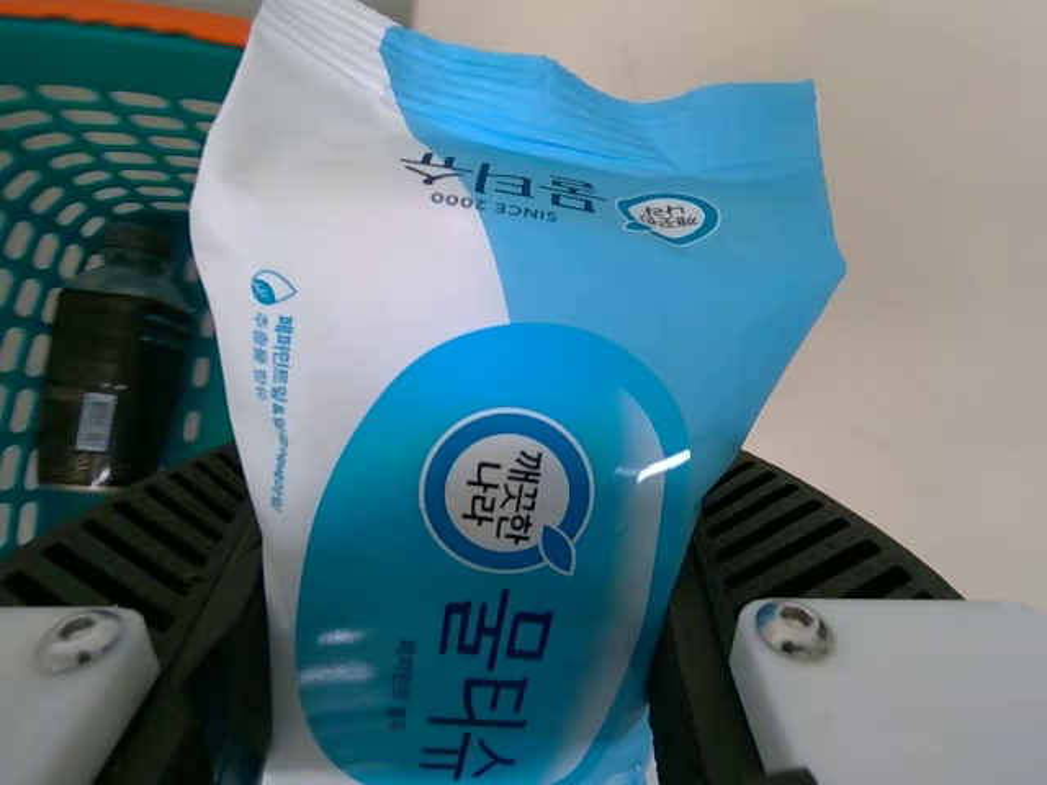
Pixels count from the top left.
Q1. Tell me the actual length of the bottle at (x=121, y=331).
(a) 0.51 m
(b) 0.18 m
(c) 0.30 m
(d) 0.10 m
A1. b

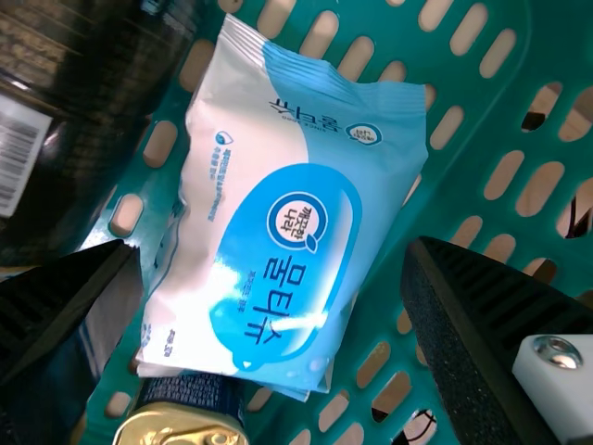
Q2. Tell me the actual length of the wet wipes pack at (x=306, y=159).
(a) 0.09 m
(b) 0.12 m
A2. b

